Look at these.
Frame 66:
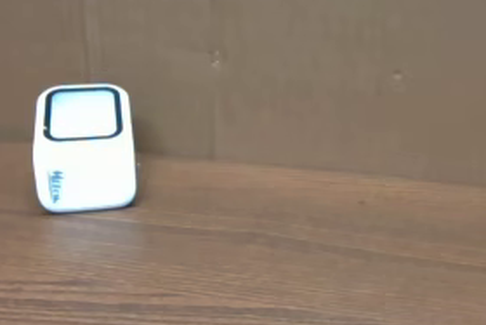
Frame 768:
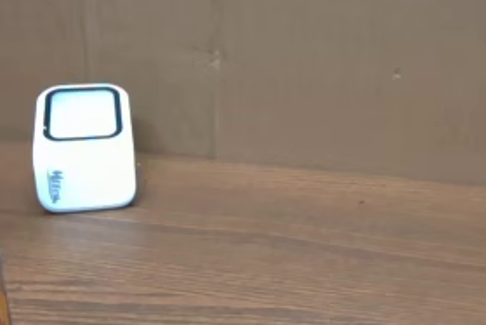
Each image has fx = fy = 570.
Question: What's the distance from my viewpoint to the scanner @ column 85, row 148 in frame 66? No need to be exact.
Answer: 51 cm from the camera.

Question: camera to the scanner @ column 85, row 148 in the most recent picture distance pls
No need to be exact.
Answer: Around 51 cm.

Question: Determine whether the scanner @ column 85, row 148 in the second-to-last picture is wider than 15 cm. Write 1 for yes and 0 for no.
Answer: 0

